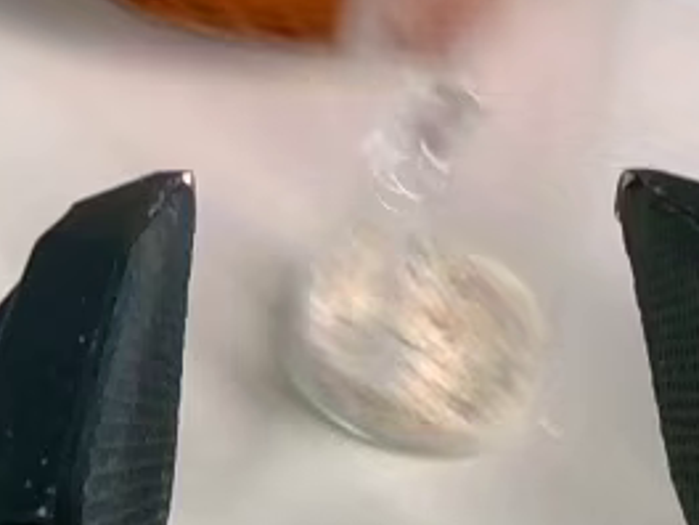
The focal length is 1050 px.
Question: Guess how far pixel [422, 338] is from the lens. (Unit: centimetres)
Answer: 27.5 centimetres

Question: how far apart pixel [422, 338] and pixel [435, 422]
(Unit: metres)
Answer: 0.029 metres

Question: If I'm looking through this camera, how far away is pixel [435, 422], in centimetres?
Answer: 25.2 centimetres

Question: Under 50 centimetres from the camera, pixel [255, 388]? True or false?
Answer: true

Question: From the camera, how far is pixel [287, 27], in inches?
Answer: 16.3 inches

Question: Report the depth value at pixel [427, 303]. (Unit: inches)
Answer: 11.3 inches

